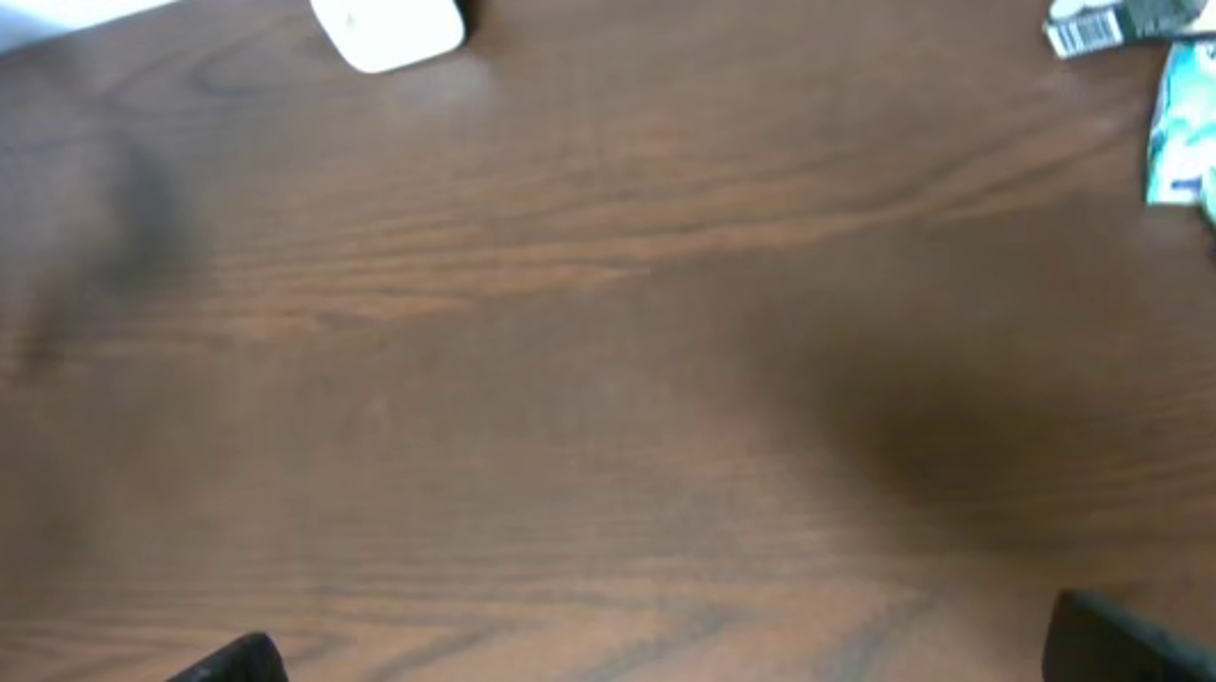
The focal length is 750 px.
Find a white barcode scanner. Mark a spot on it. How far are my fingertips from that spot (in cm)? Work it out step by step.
Where the fingertips would meet: pixel (642, 681), depth ≈ 9.5 cm
White barcode scanner: pixel (388, 33), depth ≈ 47.7 cm
Forward = object depth - fingertip depth = 47.7 - 9.5 = 38.2 cm
Right of the fingertips ≈ -16.5 cm
Down from the fingertips ≈ -27.7 cm
Total distance = √(forward² + right² + down²) = √(38.2² + (-16.5)² + (-27.7)²) = 50.0 cm
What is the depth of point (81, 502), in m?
0.44
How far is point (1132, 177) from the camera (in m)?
0.35
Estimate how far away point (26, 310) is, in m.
0.52
